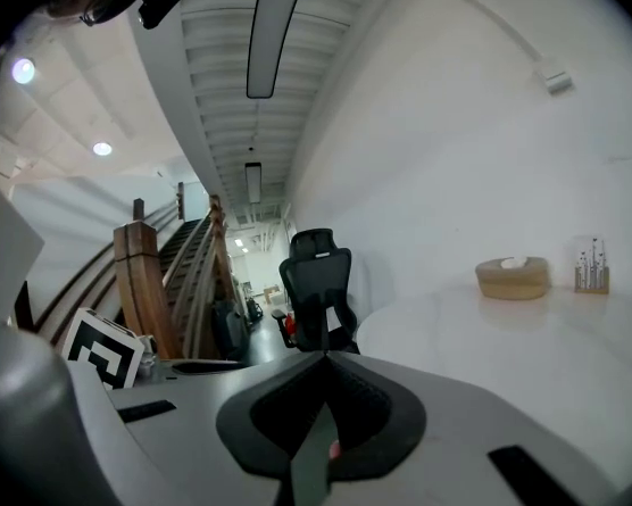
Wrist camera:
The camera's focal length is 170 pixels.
The z-distance from the camera to the point at [225, 266] is 249cm.
Comparing how far the black office chair at [315, 290] and the point at [260, 181] are from the camera, the farther is the point at [260, 181].
The direct distance between the black office chair at [315, 290] and the point at [216, 143] works out to 205cm.
In this image, the depth of the point at [448, 149] is roughly 49cm.
The camera depth at the point at [242, 163] is 230cm.
In camera coordinates, the point at [269, 199] has a depth of 337cm.
The z-distance from the camera to the point at [329, 253] is 107cm.
The depth of the point at [216, 143] is 174cm.
